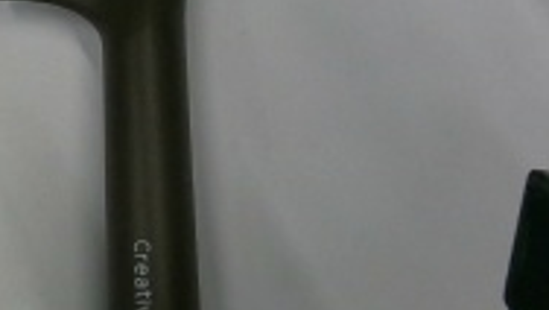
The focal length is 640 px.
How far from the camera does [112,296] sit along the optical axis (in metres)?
0.12

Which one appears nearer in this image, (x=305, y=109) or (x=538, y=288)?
(x=538, y=288)

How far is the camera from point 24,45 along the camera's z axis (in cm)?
14.7

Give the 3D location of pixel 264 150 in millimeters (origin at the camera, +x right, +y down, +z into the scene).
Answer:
(-3, -1, 151)

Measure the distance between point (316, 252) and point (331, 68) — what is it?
0.144ft

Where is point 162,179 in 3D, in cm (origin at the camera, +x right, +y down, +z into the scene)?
(-2.3, 0.5, 13.0)

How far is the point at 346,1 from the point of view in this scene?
16.2 centimetres

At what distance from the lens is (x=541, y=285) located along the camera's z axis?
8.9 cm

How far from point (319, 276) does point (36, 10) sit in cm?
9.3

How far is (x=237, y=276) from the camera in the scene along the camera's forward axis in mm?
144

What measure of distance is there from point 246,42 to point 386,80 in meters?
0.03

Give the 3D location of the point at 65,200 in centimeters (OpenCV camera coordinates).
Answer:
(-4.8, 1.1, 14.1)

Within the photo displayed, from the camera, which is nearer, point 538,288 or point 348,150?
point 538,288

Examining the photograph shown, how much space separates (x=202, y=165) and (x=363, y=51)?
48 millimetres

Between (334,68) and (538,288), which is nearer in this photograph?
(538,288)

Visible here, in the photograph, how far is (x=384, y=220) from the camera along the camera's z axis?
0.500 feet

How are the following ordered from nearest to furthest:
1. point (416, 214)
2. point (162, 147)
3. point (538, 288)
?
point (538, 288)
point (162, 147)
point (416, 214)

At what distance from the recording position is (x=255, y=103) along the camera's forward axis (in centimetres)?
15.3

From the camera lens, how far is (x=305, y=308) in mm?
146

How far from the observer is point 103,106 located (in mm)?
147

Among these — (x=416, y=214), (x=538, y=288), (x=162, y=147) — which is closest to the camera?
(x=538, y=288)

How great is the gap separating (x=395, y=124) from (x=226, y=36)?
4.5 centimetres

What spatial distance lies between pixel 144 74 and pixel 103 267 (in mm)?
44
